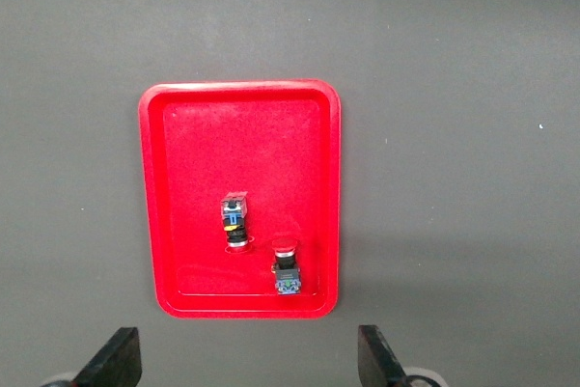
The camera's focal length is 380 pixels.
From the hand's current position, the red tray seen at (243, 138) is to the left.
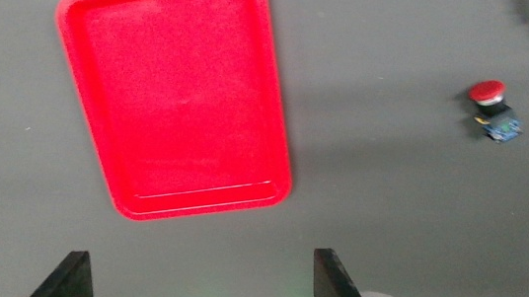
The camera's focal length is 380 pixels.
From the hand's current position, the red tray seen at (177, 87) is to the left.
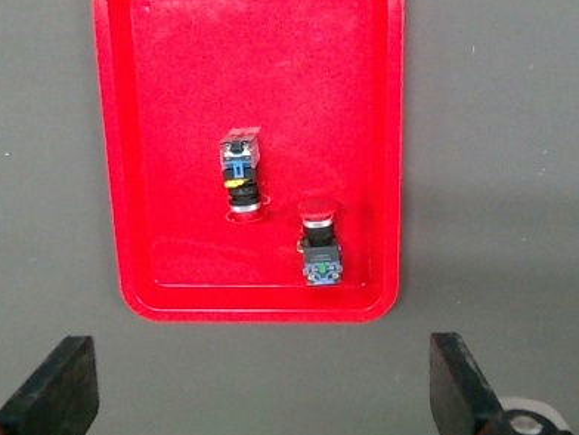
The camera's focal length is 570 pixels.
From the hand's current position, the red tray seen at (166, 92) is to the left.
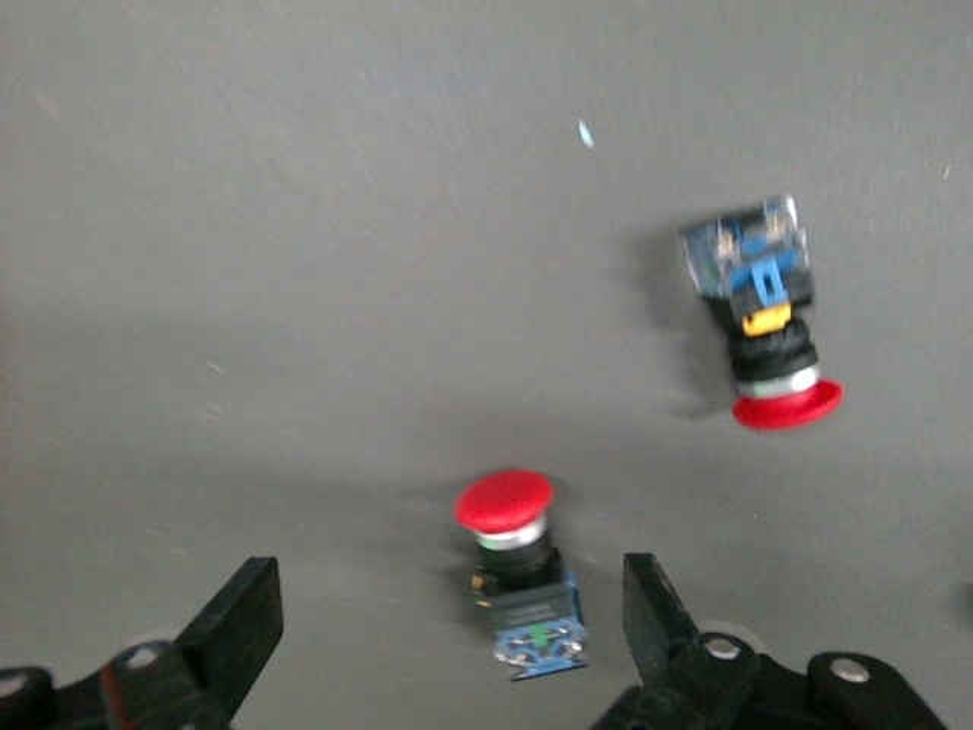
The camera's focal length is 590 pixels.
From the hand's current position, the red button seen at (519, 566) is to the right.
